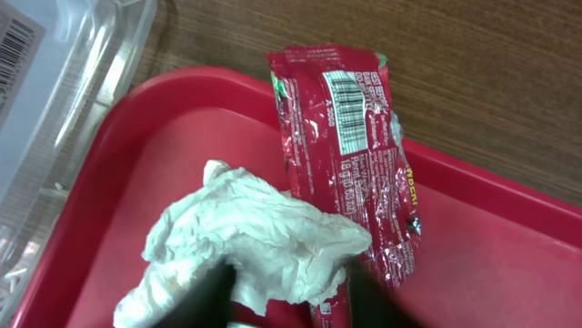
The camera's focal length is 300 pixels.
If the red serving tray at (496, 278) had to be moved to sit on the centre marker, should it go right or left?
left

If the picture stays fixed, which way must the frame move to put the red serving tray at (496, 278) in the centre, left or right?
right

